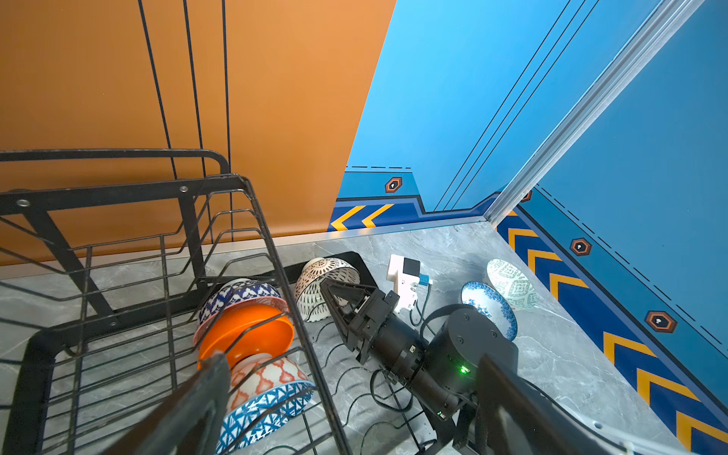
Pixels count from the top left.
Give the distance from the end effector fingertips to the orange bowl @ (269, 338).
Answer:
10.8 inches
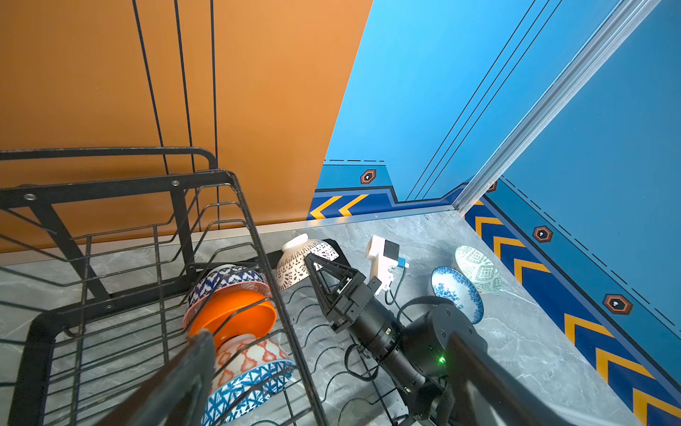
Give the distance from the end effector fingertips to the orange bowl @ (254, 321).
Answer:
10.8 inches
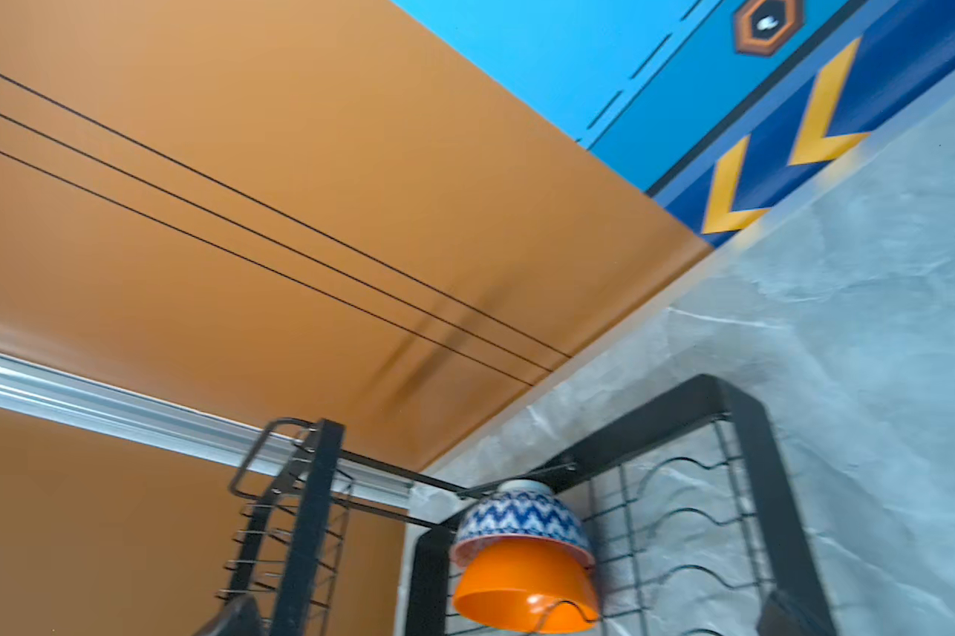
Give the distance from the end effector fingertips to the patterned bowl @ (523, 512).
Answer:
11.6 inches
